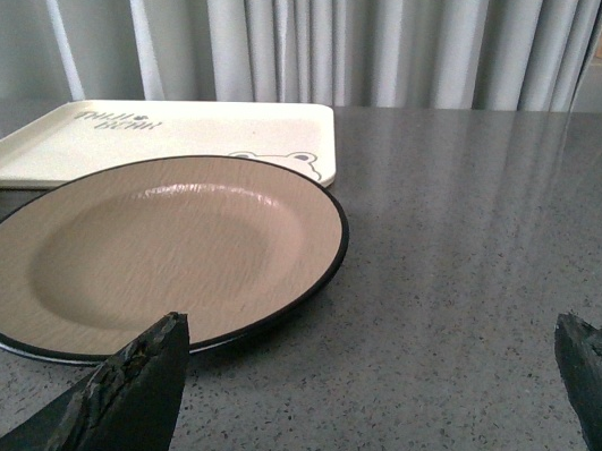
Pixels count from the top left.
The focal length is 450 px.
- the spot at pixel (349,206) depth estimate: 0.419 m
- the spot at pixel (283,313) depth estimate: 0.221 m
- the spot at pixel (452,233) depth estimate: 0.375 m
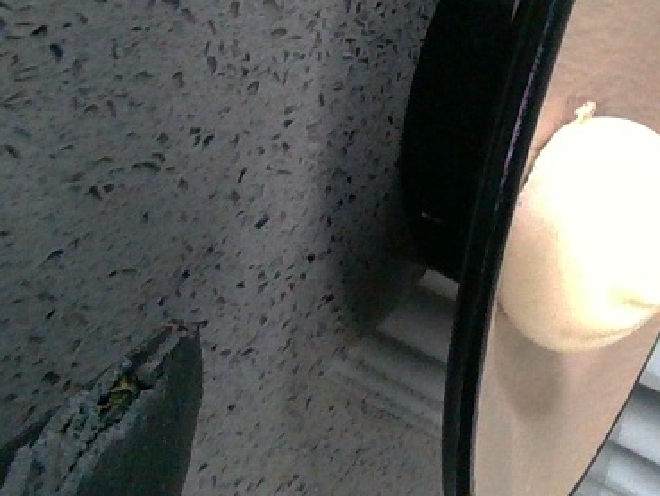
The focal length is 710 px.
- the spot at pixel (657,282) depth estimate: 0.148 m
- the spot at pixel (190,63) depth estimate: 0.103 m
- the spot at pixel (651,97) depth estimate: 0.232 m
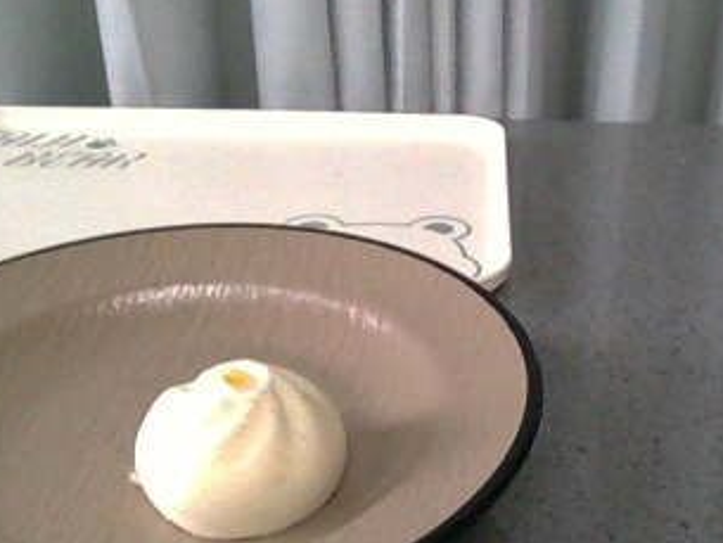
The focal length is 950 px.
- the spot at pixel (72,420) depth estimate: 0.322 m
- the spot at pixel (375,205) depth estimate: 0.553 m
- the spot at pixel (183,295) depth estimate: 0.370 m
